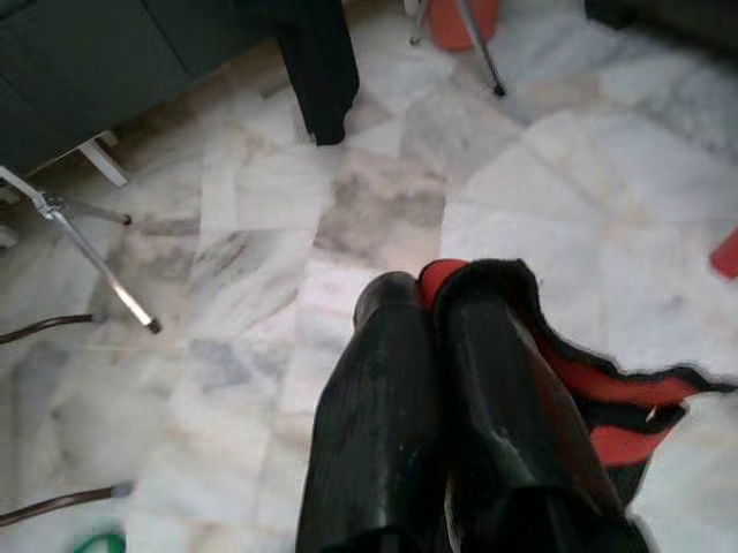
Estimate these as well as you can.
Looking at this photo, what's the depth of the surface at (x=716, y=97)? Answer in a sentence. From where the picture was taken, the surface at (x=716, y=97) is about 1018 mm away.
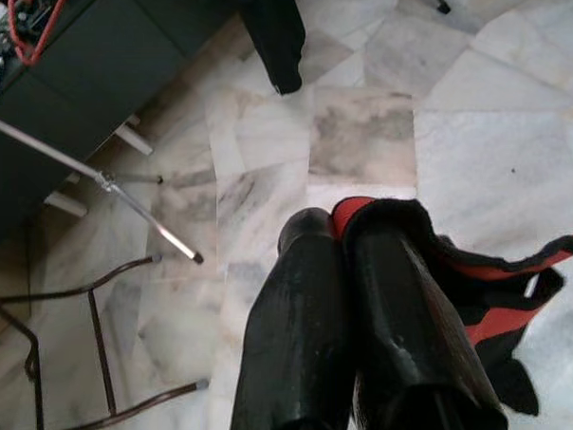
Looking at this photo, what's the depth of the surface at (x=267, y=185)? Answer in a sentence. From where the picture was taken, the surface at (x=267, y=185) is about 1116 mm away.
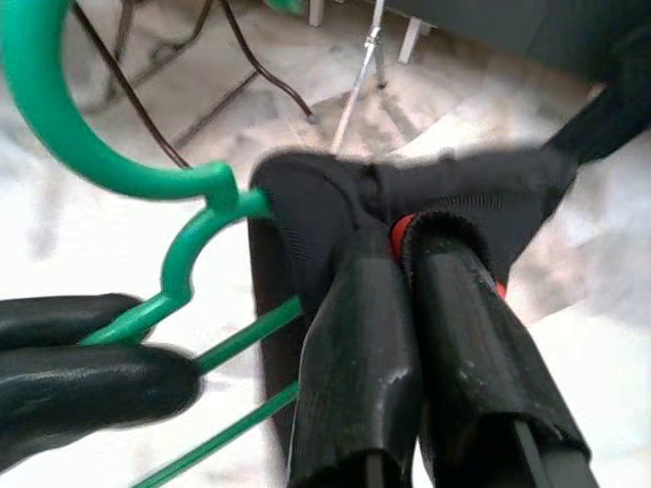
Looking at this photo, what's the depth of the surface at (x=196, y=249)? Answer in a sentence. From where the picture was taken, the surface at (x=196, y=249) is about 97 mm away.
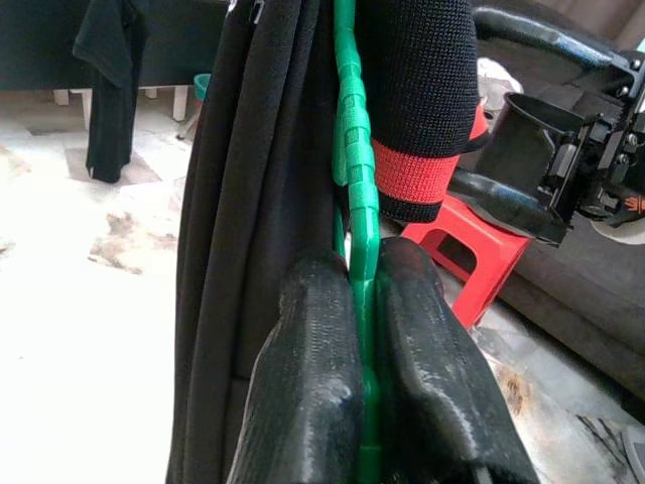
Looking at this photo, what's the depth of the surface at (x=502, y=256)? Answer in a sentence. From where the picture was taken, the surface at (x=502, y=256) is about 1040 mm away.
